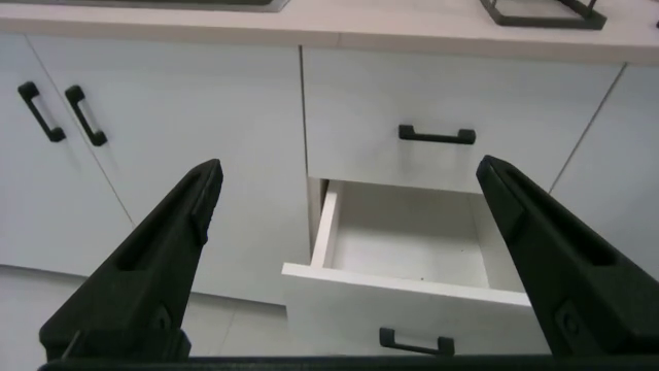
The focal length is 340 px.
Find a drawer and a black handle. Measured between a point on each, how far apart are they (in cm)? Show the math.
Drawer: at (525, 102), depth ~ 43.0 cm
Black handle: at (74, 93), depth ~ 49.5 cm
Difference in the image plane ~ 63.3 cm
Depth difference = 49.5 - 43.0 = 6.5 cm
Total distance = sqrt(difference in the image plane**2 + depth difference**2) = sqrt(63.3**2 + 6.5**2) = 63.6 cm
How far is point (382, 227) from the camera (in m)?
0.708
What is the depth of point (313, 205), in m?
0.603
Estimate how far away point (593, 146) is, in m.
0.456
